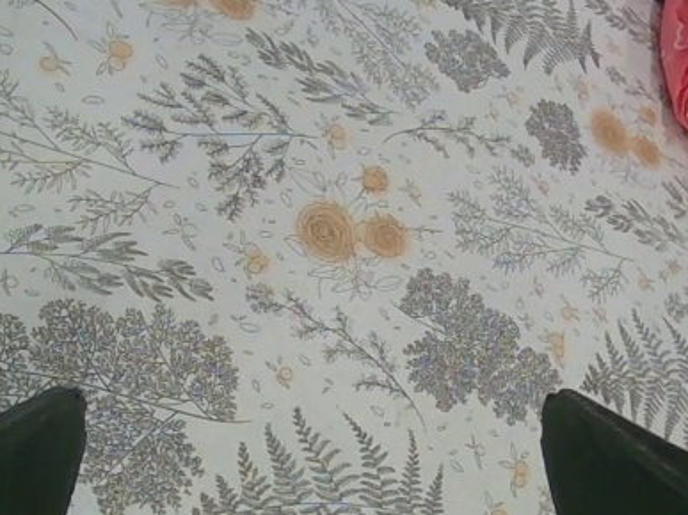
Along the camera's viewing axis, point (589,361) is fifty-three centimetres out.
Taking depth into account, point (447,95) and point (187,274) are twenty-four centimetres apart.
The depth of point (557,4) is sixty-five centimetres.
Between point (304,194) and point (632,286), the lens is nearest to point (304,194).
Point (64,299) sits thirty-seven centimetres from the camera.
